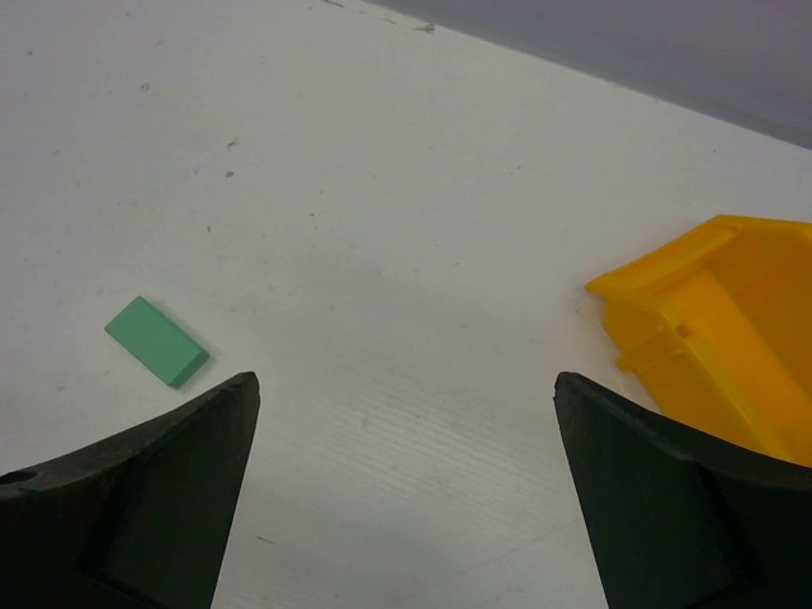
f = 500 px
**Width of the green block at 142,329 please. Give it in inches.**
Approximately 1.1 in

**If you measured from the camera, would the green block at 142,329 or the yellow plastic bin at 708,316 be closer?**
The green block

**Kindly provide the distance between the green block at 142,329 and the yellow plastic bin at 708,316. Give it in inches.**
Approximately 15.0 in

**How long is the green block at 142,329 physically in inches?**
Approximately 2.3 in

